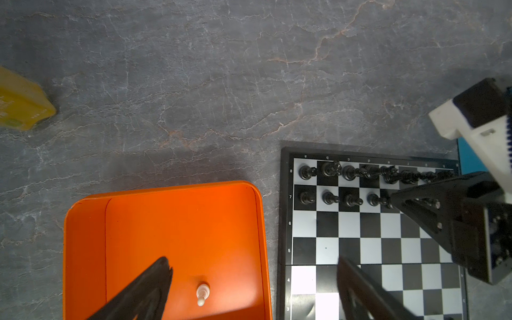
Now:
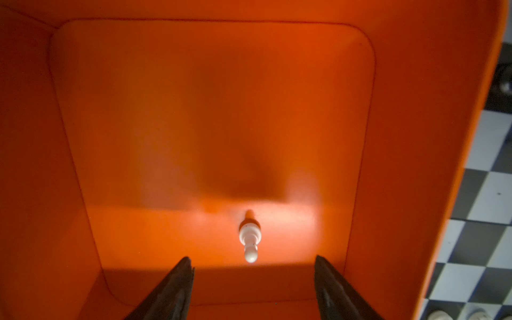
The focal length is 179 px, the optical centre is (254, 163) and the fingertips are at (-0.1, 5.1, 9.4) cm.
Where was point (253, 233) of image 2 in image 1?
[204, 290]
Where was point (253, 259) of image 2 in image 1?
[202, 303]
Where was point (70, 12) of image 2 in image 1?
[118, 194]
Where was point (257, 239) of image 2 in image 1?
[206, 293]
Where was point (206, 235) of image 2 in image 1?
[177, 294]
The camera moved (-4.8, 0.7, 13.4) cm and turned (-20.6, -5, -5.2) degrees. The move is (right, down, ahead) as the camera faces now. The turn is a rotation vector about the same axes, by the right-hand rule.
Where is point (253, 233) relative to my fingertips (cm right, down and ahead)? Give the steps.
Match in image 1: (204, 290)
Lens distortion: small
Corrected for the turn = (204, 290) rotated by (20.6, 5, 5.2) degrees = (220, 205)
Shift in x = 220 - 253 = -33 px
Pixels from centre = 220 - 254 = -34 px
Depth = (focal length * move right - pixels from centre * move ahead) / shift = (179 * (-4.8) - (-34) * 13.4) / (-33) = (-859.2 - (-455.6)) / (-33) = -403.6 / (-33) = 12.2 cm
Right of the camera ≈ 0.0 cm
Down from the camera ≈ 4.5 cm
From the fingertips = (right, down, depth) - fingertips = (0.0, 4.5, 12.2) - (-0.1, 5.1, 9.4) = (0.1, -0.6, 2.8) cm
Between the fingers? no
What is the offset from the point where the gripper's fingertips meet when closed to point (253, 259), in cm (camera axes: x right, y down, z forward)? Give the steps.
Match in image 1: (202, 303)
Lens distortion: small, but non-square pixels can throw off triangulation
Depth by eye ≈ 10.7 cm
Right of the camera ≈ 0.0 cm
Down from the camera ≈ 5.4 cm
From the fingertips = (right, down, depth) - fingertips = (0.0, 5.4, 10.7) - (-0.1, 5.1, 9.4) = (0.1, 0.3, 1.3) cm
Between the fingers? maybe
